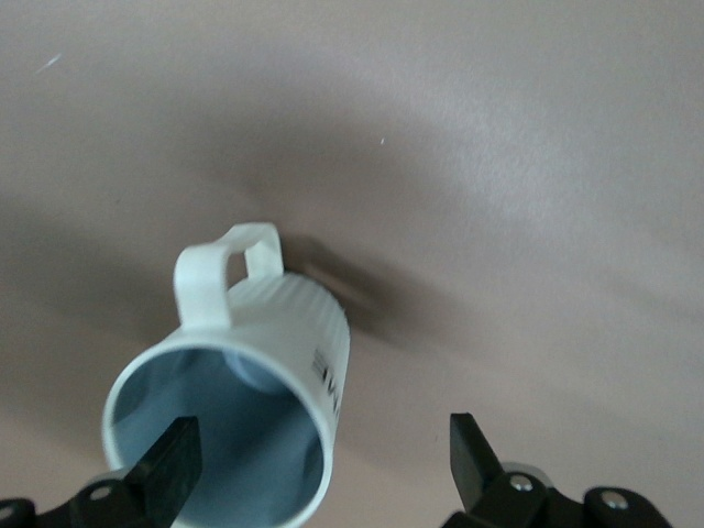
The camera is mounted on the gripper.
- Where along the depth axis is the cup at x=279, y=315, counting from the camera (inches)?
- 6.7 inches.
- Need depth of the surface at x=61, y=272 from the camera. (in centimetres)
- 23.7 centimetres.
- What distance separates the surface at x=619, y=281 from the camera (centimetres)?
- 21.1 centimetres.
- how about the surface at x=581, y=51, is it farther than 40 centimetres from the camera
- No.
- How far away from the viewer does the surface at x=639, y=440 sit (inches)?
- 9.2 inches.
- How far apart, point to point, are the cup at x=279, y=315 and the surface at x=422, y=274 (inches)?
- 3.2 inches.
